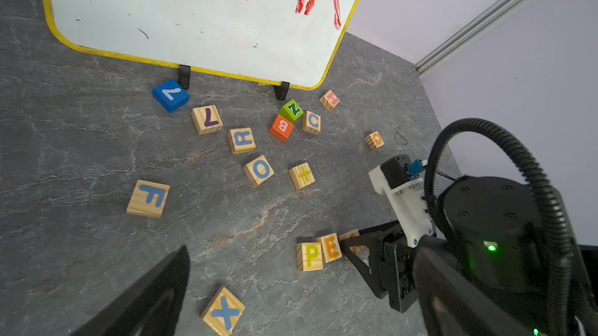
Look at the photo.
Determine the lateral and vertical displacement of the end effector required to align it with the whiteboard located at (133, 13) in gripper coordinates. Left 17.8 cm, up 8.4 cm.
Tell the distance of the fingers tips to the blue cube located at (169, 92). 26.8 cm.
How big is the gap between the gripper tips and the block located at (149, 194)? 20.4 cm.
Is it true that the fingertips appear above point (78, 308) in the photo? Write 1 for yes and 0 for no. 1.
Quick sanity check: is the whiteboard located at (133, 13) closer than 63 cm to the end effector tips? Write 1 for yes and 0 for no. 1
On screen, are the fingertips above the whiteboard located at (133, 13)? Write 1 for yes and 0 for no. 0.
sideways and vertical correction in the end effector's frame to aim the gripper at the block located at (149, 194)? Left 14.8 cm, down 7.0 cm.
